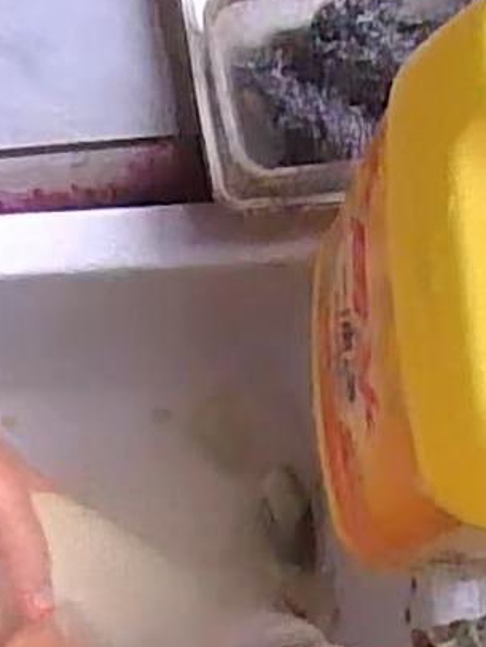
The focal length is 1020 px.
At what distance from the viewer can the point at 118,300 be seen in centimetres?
64.5

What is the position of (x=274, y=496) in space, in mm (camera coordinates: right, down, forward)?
(23, 121, 713)

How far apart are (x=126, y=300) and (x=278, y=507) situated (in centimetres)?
18.7

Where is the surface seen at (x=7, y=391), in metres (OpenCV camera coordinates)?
(-0.155, 0.045, 0.687)

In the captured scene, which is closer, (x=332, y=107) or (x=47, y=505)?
(x=47, y=505)

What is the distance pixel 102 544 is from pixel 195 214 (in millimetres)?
201

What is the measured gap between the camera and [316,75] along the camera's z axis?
0.533 m

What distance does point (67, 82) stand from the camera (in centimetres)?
59.9

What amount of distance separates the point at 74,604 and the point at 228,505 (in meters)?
0.267

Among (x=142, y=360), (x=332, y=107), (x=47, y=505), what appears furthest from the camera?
(x=142, y=360)

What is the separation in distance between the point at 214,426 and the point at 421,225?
14.72 inches

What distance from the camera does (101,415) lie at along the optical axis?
27.49 inches

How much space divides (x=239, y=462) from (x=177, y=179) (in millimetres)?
214

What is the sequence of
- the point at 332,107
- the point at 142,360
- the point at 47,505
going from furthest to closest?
1. the point at 142,360
2. the point at 332,107
3. the point at 47,505

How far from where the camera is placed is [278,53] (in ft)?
1.799

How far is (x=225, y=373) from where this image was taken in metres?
0.675

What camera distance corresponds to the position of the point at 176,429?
0.701m

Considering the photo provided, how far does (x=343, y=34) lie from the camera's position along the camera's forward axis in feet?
1.723

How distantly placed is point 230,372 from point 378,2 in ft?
0.847

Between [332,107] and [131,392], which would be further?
[131,392]

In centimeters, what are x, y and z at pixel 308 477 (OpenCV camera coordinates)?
(4.6, 10.6, 70.4)

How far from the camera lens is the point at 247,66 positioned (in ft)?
1.809

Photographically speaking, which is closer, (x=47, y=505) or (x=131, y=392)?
(x=47, y=505)
